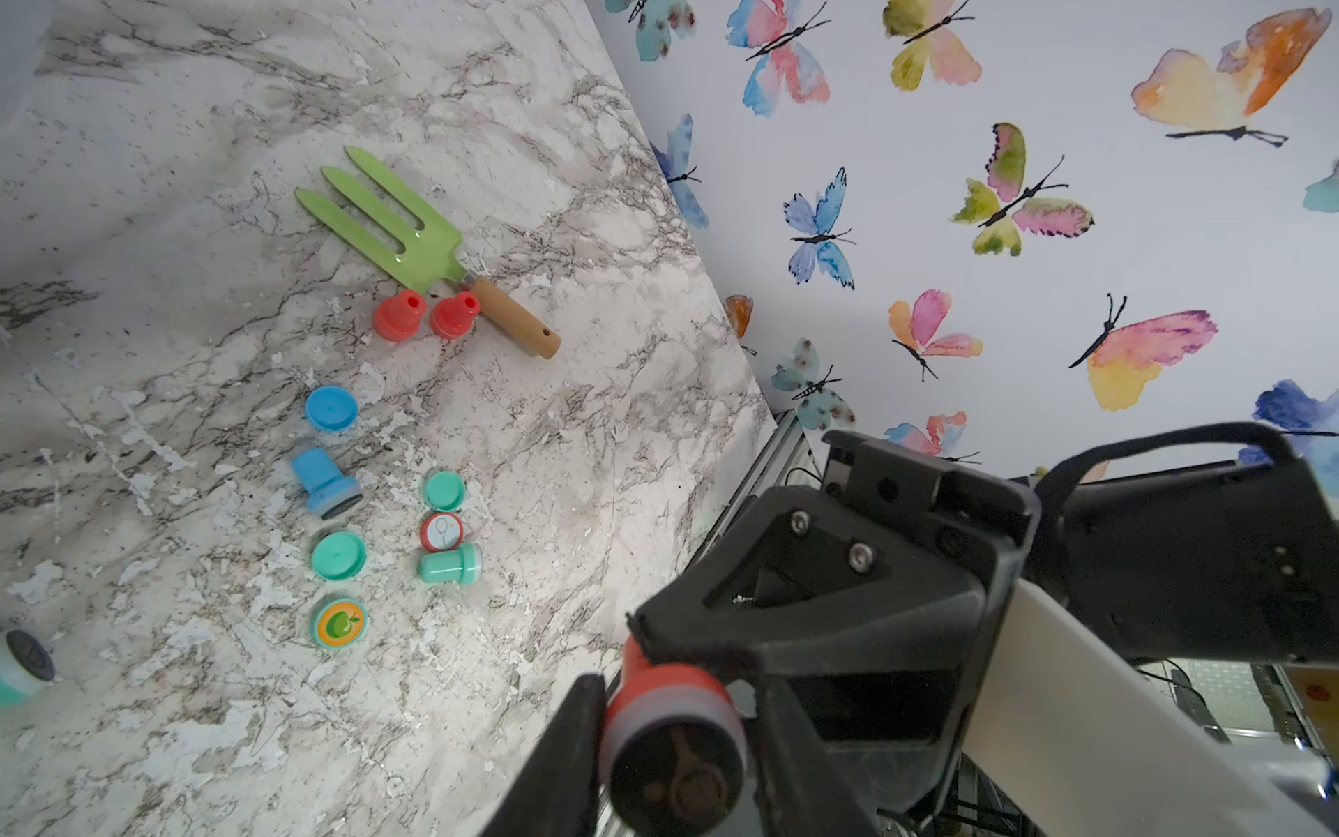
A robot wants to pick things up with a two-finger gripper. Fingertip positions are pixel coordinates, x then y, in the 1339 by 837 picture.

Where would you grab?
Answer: [[363, 296], [422, 349]]

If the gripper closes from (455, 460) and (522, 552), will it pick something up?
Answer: No

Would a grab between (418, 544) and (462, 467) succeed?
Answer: No

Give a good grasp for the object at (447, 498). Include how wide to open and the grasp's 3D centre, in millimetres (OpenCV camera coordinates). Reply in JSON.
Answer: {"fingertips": [[413, 496], [491, 588]], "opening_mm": 83, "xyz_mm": [-154, 76, 327]}

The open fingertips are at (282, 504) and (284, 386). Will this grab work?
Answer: No

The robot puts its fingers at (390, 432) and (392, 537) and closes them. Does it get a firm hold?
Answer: No

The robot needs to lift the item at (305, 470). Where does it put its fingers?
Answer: [[275, 497], [366, 469]]

